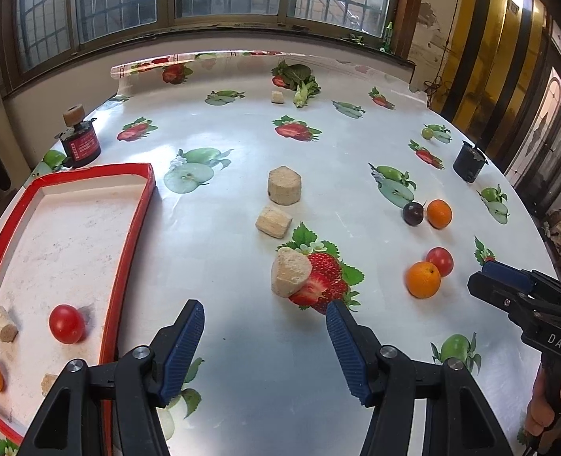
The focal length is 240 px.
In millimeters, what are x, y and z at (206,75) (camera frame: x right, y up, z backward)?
(-169, 370, -485)

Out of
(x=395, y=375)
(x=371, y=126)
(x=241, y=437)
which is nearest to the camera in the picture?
(x=395, y=375)

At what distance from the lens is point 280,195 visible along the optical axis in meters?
0.243

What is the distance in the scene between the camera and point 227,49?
1.002 meters

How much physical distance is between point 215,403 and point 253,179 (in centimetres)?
23.0

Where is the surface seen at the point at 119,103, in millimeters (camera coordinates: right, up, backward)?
(-357, 291, -409)

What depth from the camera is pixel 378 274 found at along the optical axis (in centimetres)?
21.5

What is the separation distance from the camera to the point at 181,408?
0.400ft

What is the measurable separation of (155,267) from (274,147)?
226 millimetres

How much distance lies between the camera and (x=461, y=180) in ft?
1.231

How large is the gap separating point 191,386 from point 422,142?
0.572 metres

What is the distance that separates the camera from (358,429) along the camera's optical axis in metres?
0.125

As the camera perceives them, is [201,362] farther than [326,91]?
No

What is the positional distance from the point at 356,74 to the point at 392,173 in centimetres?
39.4

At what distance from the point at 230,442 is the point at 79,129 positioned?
1.353 ft

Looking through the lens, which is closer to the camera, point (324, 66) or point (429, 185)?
point (429, 185)

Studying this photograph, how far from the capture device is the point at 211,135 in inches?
13.22

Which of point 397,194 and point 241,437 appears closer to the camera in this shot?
point 241,437

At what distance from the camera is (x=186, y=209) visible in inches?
9.32

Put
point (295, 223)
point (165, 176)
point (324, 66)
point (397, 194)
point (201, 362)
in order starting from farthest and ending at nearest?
point (324, 66)
point (397, 194)
point (165, 176)
point (295, 223)
point (201, 362)

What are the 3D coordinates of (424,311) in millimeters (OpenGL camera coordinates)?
(140, -77, -194)

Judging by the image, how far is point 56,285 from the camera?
15.3 cm

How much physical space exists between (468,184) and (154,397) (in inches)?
21.25
